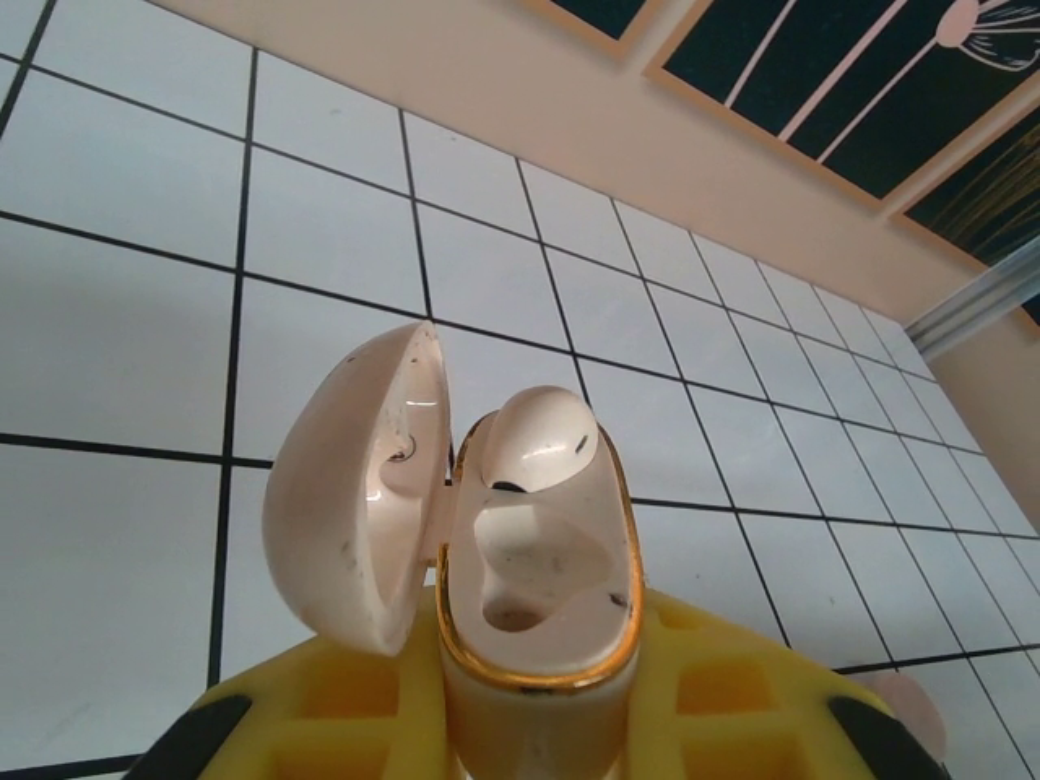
Horizontal move in the image needed to bring the lid to the charging case at [540, 572]: right.
Carrying the tiny pale cream earbud to the lid means a horizontal move to the left in the frame.
In image terms, the vertical direction the tiny pale cream earbud must move to reach the charging case at [540, 572] is down.
